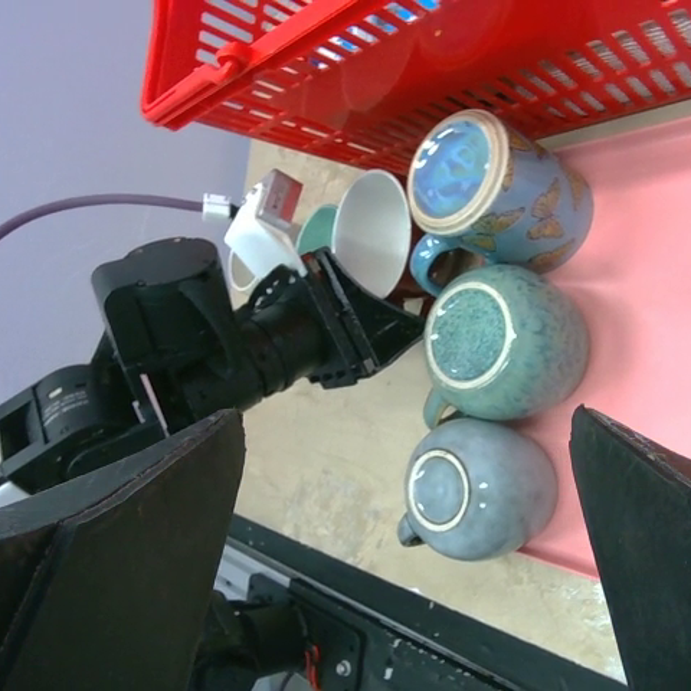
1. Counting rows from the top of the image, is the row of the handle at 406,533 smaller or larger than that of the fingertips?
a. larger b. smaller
a.
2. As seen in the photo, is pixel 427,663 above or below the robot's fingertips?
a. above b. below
b.
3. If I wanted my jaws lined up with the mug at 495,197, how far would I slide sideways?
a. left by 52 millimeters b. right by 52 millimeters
b.
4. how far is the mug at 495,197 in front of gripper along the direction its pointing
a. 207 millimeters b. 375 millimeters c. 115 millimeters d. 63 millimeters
a.
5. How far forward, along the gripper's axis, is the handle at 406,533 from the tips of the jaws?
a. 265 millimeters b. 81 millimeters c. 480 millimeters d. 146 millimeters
b.
